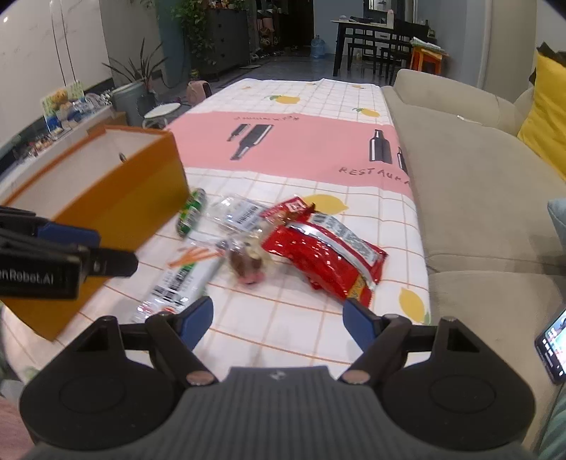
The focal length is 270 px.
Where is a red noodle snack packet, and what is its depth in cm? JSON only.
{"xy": [340, 264], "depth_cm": 24.4}
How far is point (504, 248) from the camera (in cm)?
29.0
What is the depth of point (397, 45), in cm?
221.5
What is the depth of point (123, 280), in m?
0.280
